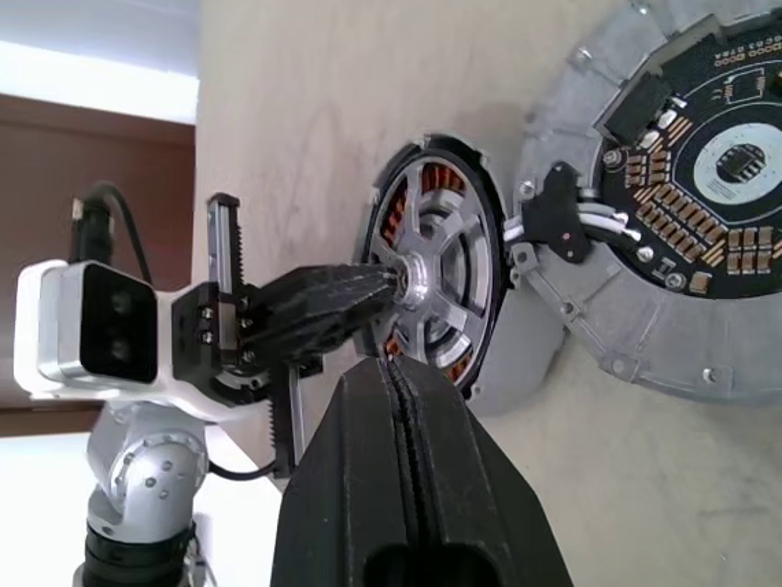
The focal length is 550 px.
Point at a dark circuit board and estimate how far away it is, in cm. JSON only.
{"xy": [689, 163], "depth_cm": 11.4}
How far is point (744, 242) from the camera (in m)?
0.105
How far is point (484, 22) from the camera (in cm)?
19.5
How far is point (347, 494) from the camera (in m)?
0.063
